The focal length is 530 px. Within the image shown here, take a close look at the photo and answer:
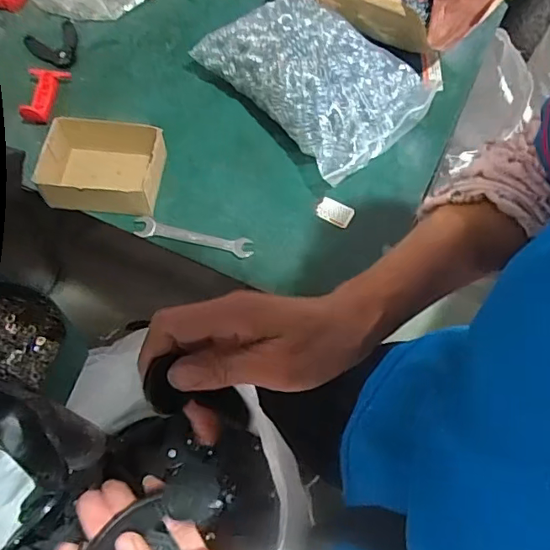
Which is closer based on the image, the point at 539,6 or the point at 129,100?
the point at 129,100

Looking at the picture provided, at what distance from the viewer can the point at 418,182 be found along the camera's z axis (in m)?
0.66

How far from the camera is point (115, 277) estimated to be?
131.8cm

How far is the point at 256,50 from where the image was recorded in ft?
1.98

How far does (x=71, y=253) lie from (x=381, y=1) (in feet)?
3.20

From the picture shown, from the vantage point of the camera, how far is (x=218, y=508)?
61.3 cm

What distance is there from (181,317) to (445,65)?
59.0 cm

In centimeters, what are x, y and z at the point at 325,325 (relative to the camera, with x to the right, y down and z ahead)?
(2.7, 2.8, 28.8)

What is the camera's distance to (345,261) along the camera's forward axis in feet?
1.99

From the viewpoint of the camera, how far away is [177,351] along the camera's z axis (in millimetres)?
285

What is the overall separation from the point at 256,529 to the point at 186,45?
24.35 inches

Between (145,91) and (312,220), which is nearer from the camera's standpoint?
(312,220)

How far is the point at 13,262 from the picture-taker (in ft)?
4.22

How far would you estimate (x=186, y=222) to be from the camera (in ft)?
1.96

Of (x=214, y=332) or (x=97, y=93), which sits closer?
(x=214, y=332)

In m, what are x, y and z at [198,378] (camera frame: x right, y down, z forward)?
(-0.041, 0.056, 0.287)

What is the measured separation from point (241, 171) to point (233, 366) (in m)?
0.40

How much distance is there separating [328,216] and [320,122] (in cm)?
10.6

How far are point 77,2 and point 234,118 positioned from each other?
27.6 centimetres

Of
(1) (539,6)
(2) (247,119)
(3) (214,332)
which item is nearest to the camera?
(3) (214,332)

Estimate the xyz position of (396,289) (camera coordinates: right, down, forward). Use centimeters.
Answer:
(6.9, 0.8, 30.1)

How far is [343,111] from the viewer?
59.8 cm

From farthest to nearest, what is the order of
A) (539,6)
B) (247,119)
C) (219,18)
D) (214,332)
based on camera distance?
(539,6) → (219,18) → (247,119) → (214,332)
